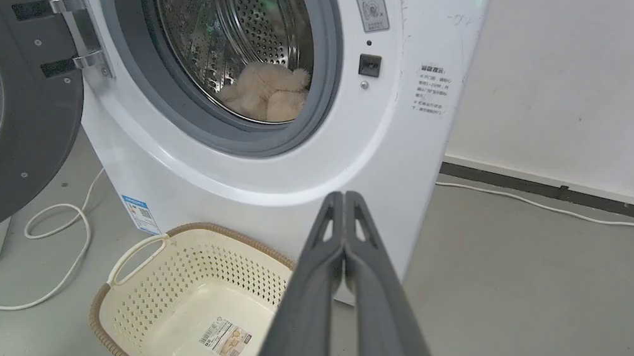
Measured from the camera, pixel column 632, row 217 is 77 cm away.
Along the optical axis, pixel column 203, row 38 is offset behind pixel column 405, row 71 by 28 cm.
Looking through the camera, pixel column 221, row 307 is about 62 cm away.
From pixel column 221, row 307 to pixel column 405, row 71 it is 56 cm.
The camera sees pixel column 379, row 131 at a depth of 36 cm.
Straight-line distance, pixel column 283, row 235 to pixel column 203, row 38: 39 cm.
